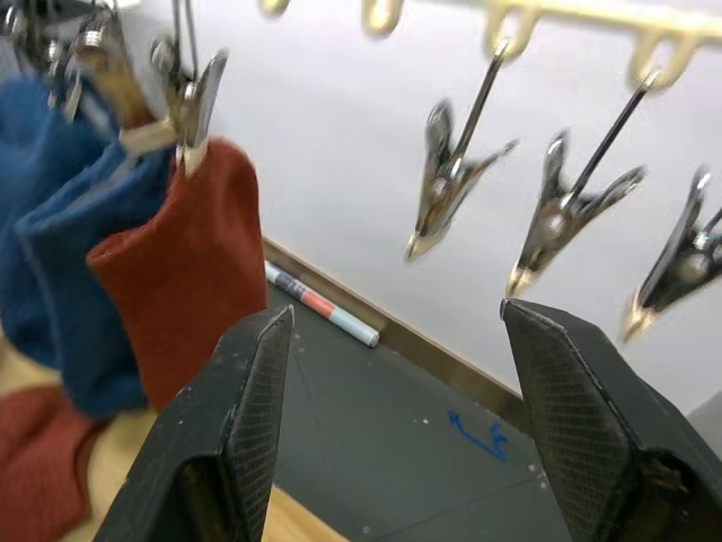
(1) Is the distance from the camera to the spot at pixel 15,396 smaller than the distance from the camera to the spot at pixel 632,425? True or false?
Solution: False
(2) Which one is closer to the lens, the spot at pixel 549,431 or the spot at pixel 2,484, in this image? Reply in plain English.
Solution: Of the spot at pixel 2,484 and the spot at pixel 549,431, the one nearer the lens is the spot at pixel 549,431.
(3) what's the real distance the spot at pixel 650,411 to the spot at pixel 2,484
In cm, please. Reply in plain English.
Solution: Taking depth into account, the spot at pixel 650,411 and the spot at pixel 2,484 are 30.5 cm apart.
